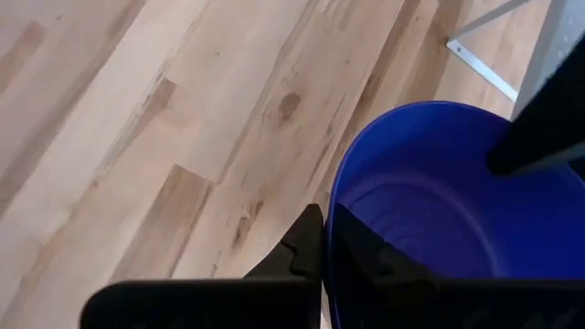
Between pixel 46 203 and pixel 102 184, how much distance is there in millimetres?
41

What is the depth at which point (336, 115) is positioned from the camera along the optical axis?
31.9 cm

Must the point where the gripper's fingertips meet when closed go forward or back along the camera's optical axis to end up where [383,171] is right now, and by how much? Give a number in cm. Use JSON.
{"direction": "forward", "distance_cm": 3.1}

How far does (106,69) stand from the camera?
0.814ft

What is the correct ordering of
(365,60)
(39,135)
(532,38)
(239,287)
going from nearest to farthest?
(239,287) → (39,135) → (365,60) → (532,38)

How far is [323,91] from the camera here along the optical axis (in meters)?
0.315

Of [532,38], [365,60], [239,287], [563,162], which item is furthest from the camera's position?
[532,38]

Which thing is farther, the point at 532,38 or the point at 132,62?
the point at 532,38

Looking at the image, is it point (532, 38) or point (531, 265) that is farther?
point (532, 38)

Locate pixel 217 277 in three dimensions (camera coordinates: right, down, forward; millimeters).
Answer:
(-75, 102, 270)

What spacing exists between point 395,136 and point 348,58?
227mm

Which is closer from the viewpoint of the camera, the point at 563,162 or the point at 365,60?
the point at 563,162

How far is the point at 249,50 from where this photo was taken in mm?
290

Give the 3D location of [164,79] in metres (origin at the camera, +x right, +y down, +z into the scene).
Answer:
(-0.119, -0.077, 0.263)

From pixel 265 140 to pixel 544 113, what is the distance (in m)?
0.220

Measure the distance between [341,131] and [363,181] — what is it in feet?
0.617

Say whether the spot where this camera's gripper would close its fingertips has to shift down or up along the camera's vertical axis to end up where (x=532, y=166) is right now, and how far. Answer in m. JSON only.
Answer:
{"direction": "up", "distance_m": 0.018}

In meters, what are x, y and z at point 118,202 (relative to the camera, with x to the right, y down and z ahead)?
(-0.151, 0.031, 0.247)

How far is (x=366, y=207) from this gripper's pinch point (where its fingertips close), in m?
0.037

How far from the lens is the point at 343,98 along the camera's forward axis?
0.323m

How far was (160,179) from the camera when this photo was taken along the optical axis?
0.258m

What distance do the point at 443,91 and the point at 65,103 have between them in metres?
0.397

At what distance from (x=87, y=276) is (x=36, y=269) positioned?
0.035m

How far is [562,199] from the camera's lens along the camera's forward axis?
0.125 metres

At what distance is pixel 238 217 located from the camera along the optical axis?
27.9 cm

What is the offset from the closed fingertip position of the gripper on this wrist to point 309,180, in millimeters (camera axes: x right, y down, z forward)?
(1, -3, 195)

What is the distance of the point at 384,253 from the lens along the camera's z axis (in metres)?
0.068
